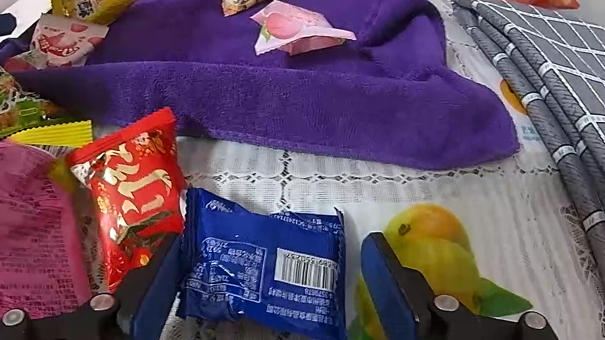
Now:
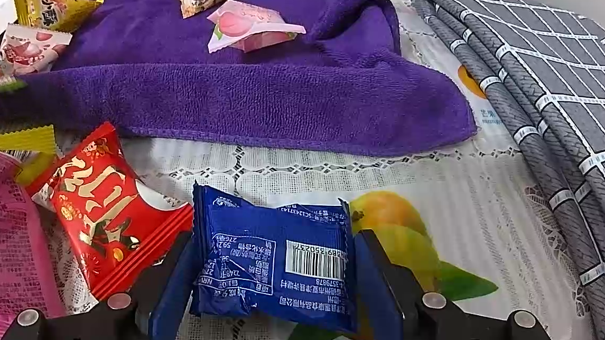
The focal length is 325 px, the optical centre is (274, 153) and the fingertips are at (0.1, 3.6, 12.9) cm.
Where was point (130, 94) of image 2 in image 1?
[176, 93]
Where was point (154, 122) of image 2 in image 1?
[199, 122]
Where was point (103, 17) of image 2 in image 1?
[141, 11]
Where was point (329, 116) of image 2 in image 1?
[378, 126]
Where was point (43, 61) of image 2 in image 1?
[78, 53]
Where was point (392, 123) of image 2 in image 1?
[440, 136]
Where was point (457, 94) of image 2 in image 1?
[502, 109]
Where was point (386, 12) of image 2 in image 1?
[435, 23]
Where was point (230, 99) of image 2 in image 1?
[280, 103]
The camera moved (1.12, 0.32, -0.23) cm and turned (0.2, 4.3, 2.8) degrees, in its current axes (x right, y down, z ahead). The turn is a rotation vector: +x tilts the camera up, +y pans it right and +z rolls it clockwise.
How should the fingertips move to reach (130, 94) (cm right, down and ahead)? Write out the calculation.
In image 1: (176, 93)
Lens distortion: too large to triangulate
Depth by eye ≈ 14.3 cm
Right of the camera ≈ -6.9 cm
Down from the camera ≈ -2.8 cm
Offset = (right, down, depth) - fingertips = (-6.9, -2.8, 14.3) - (0.1, 3.6, 12.9) = (-7.0, -6.4, 1.4) cm
Would the fingertips close on that exact spot? no
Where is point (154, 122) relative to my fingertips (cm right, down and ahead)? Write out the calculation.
In image 1: (199, 122)
Lens distortion: too large to triangulate
Depth by eye ≈ 15.2 cm
Right of the camera ≈ -5.9 cm
Down from the camera ≈ -1.5 cm
Offset = (right, down, depth) - fingertips = (-5.9, -1.5, 15.2) - (0.1, 3.6, 12.9) = (-6.0, -5.1, 2.3) cm
Would the fingertips close on that exact spot? no
